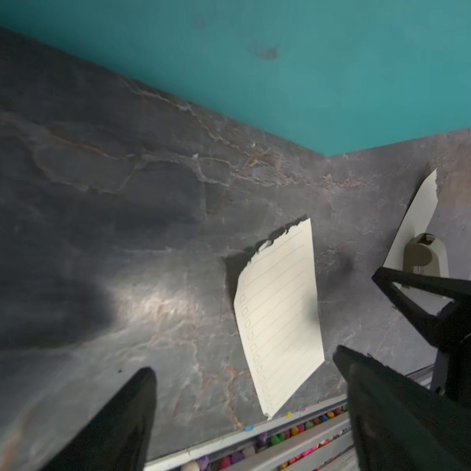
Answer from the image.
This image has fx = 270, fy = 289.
- Do you need to move left to be aligned with the paper at (277, 290)? True or false?
- False.
- Is the paper at (277, 290) beyond where the jaws end up after a 0.18 meters advance along their pointing direction? True or false?
- False.
